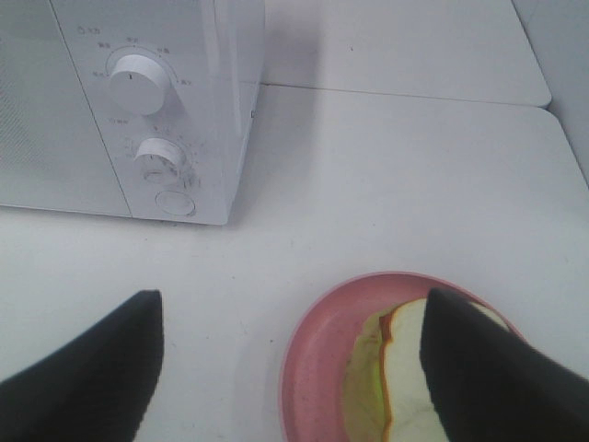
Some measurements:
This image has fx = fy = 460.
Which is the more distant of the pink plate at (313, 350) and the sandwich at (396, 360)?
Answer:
The pink plate is the more distant one.
